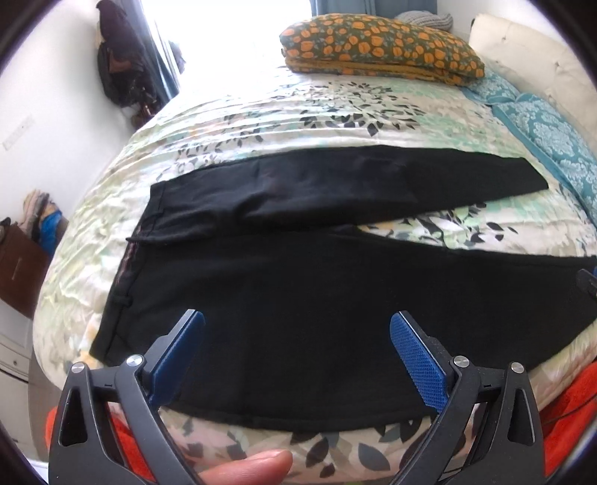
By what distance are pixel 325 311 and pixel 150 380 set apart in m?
0.187

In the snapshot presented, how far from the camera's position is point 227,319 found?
0.226 meters

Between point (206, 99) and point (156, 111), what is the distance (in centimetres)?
179.5

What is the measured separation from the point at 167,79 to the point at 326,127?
8.485 ft

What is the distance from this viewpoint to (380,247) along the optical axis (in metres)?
0.254

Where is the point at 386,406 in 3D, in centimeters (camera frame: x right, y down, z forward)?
(8.4, 14.7, 16.4)

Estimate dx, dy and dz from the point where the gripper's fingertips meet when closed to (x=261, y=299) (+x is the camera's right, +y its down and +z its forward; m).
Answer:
(-0.036, 0.020, 0.106)

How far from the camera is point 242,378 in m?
0.189

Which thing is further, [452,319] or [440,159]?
[440,159]

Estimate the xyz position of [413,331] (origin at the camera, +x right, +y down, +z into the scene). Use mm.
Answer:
(50, 36, 85)

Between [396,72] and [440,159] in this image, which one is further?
[396,72]

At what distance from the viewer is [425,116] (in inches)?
20.60

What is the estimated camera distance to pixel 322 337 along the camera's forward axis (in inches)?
8.26

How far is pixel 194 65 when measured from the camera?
7.390ft

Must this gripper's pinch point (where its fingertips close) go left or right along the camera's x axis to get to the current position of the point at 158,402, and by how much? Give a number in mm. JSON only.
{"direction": "left", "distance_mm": 47}

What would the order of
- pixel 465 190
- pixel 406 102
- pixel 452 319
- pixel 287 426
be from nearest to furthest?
pixel 287 426, pixel 452 319, pixel 465 190, pixel 406 102

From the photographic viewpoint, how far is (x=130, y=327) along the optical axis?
22.4cm

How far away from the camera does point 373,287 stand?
0.768 feet

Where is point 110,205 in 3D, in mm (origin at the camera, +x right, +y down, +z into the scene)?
(-467, -106, 435)

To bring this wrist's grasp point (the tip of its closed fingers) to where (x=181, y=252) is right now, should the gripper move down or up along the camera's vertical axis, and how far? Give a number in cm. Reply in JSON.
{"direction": "up", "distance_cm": 2.8}

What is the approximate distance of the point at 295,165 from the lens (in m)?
0.387

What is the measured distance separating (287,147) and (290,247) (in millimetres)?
259

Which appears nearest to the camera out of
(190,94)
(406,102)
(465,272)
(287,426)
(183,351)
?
(183,351)

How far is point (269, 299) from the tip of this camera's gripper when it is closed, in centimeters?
11.1

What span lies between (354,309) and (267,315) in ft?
0.292

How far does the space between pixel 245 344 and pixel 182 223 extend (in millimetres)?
201
